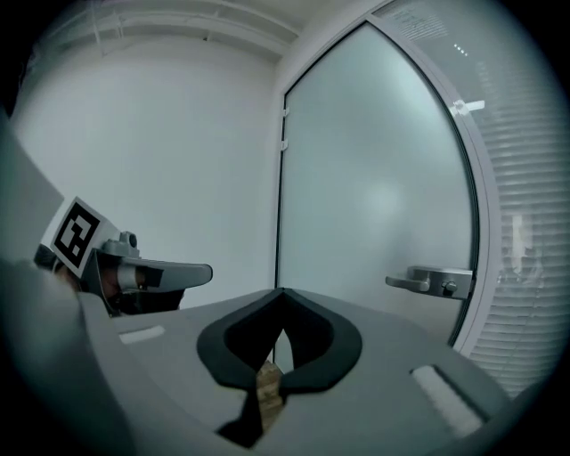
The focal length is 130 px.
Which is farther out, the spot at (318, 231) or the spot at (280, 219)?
spot at (280, 219)
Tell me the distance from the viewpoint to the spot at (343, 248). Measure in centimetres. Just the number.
46.1
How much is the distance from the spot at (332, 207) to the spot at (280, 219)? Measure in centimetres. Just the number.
39.6
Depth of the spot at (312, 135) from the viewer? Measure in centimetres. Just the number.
62.5
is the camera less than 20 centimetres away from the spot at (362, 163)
nope
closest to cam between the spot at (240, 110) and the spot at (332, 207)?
spot at (332, 207)
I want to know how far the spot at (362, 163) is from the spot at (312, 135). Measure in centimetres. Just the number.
35.9
